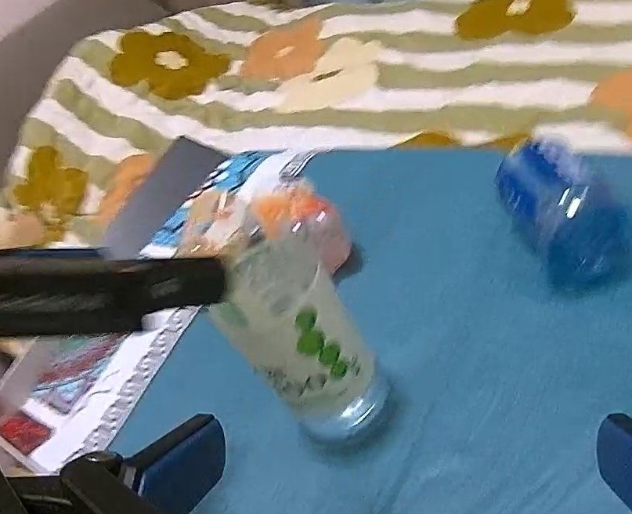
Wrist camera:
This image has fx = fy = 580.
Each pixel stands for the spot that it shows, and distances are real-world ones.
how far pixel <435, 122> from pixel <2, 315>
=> Roughly 0.864 metres
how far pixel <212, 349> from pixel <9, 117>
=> Roughly 1.325 metres
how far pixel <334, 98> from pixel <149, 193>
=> Roughly 0.427 metres
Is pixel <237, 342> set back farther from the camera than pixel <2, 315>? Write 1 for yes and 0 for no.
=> 1
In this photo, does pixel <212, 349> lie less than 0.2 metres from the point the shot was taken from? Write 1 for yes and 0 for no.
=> 0
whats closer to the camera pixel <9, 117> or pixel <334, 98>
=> Pixel <334, 98>
